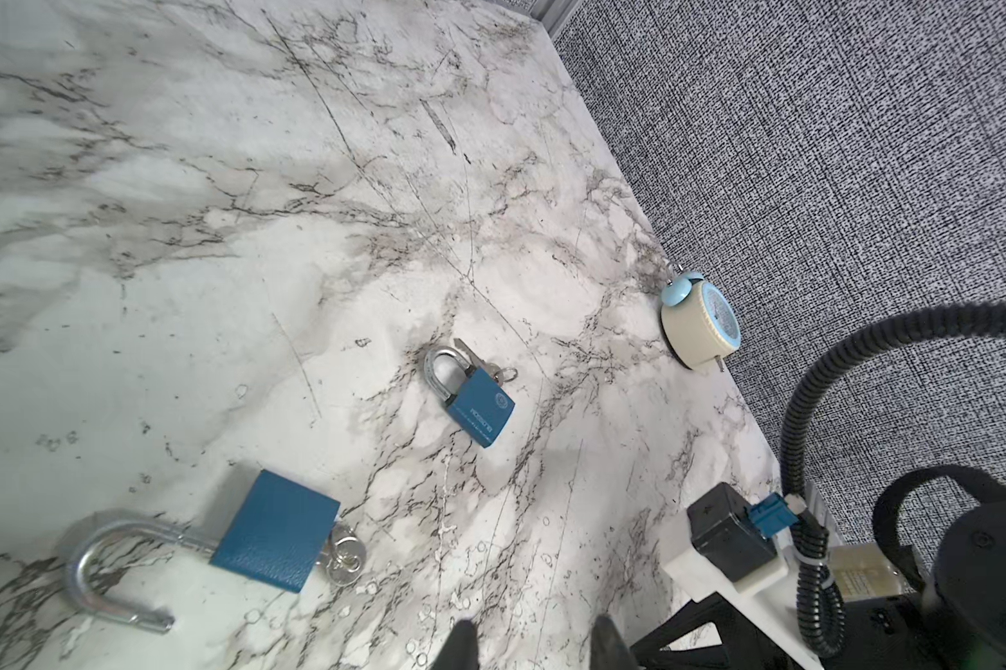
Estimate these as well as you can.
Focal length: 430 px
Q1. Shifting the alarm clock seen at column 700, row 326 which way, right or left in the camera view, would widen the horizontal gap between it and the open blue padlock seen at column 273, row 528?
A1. right

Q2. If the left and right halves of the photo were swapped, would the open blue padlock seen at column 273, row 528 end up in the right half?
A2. yes

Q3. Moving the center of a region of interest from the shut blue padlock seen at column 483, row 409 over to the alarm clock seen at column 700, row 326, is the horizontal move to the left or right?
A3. right

